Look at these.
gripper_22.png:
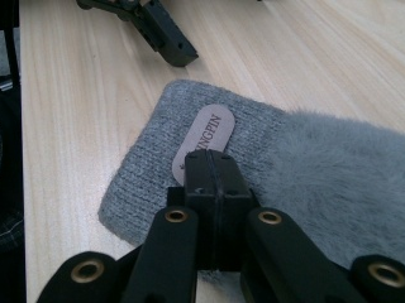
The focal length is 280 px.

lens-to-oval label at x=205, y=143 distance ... 5 in.
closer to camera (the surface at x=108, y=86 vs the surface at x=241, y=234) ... The surface at x=241, y=234.
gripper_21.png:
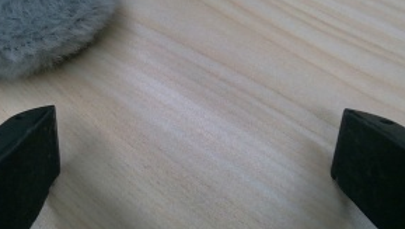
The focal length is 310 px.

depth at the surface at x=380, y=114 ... 5 in.
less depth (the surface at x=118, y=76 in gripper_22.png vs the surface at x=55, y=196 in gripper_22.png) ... The surface at x=55, y=196 in gripper_22.png.
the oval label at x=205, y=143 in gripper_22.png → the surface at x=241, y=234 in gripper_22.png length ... 2 in.
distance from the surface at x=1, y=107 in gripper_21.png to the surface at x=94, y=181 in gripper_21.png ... 2 in.
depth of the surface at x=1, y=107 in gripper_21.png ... 4 in.
